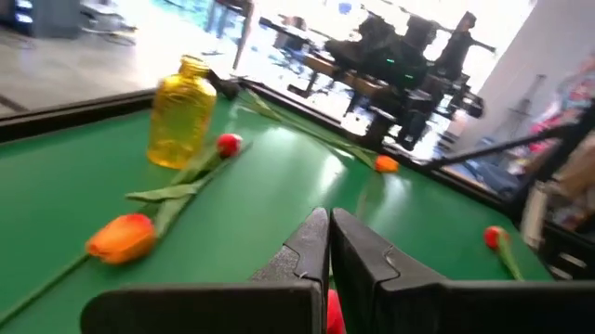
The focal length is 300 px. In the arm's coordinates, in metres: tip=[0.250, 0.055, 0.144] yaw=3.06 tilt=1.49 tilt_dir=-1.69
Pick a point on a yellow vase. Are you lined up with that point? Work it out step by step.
Yellow vase: at (184, 101)
Spot straight below the gripper: below the image
Gap right in the image ≈ -0.126 m
Gap up in the image ≈ 0.246 m
Image right, in the arm's axes = (cos(yaw), sin(yaw)) = (cos(3.06), sin(3.06)) = (-0.997, 0.082)
Image up, in the arm's axes = (-sin(yaw), cos(yaw)) = (-0.082, -0.997)
Move = gap right * image right + gap up * image up = -0.126 * (-0.997, 0.082) + 0.246 * (-0.082, -0.997) = (0.105, -0.256) m
Goal = tip + move = (0.250, 0.055) + (0.105, -0.256) = (0.355, -0.201) m
Distance to move = sqrt(0.105^2 + (-0.256)^2) = 0.277 m
Lined up (within 0.02 m)? 0.277 >= 0.02, so no
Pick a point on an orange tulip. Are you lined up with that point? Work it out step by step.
Orange tulip: at (123, 241)
Spot straight below the gripper: below the image
Gap right in the image ≈ -0.102 m
Gap up in the image ≈ 0.089 m
Image right, in the arm's axes = (cos(yaw), sin(yaw)) = (cos(3.06), sin(3.06)) = (-0.997, 0.082)
Image up, in the arm's axes = (-sin(yaw), cos(yaw)) = (-0.082, -0.997)
Move = gap right * image right + gap up * image up = -0.102 * (-0.997, 0.082) + 0.089 * (-0.082, -0.997) = (0.094, -0.097) m
Goal = tip + move = (0.250, 0.055) + (0.094, -0.097) = (0.344, -0.042) m
Distance to move = sqrt(0.094^2 + (-0.097)^2) = 0.135 m
Lined up (within 0.02 m)? 0.135 >= 0.02, so no
